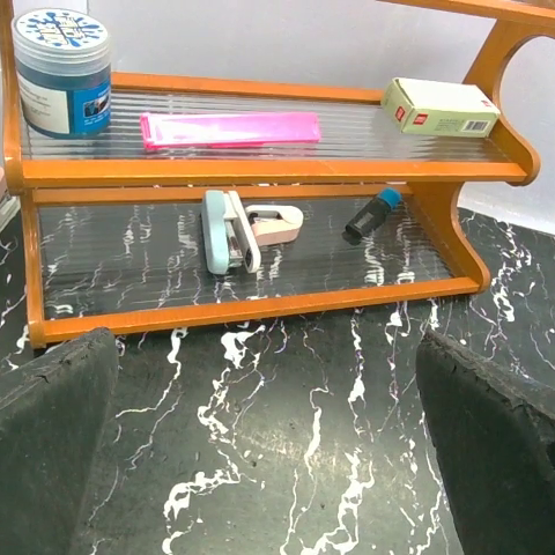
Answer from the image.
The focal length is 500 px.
Looking at this frame, how far are the fingertips from the orange wooden rack at x=253, y=174? 0.267 m
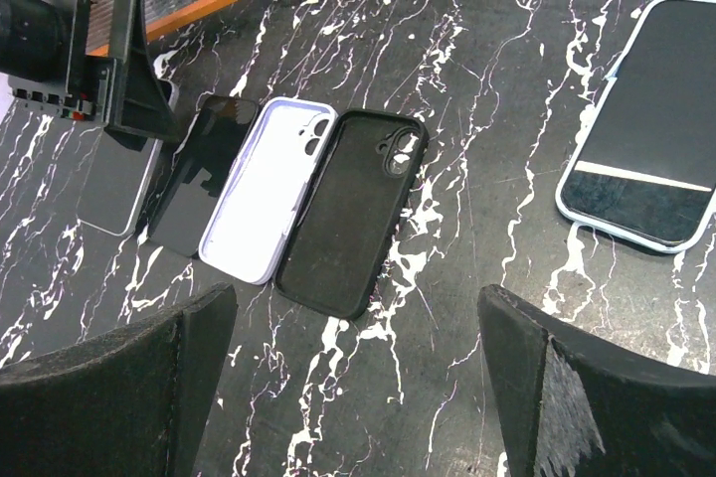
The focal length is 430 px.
Looking at this frame, how far are the fingertips from the black case at x=351, y=211? 0.168 m
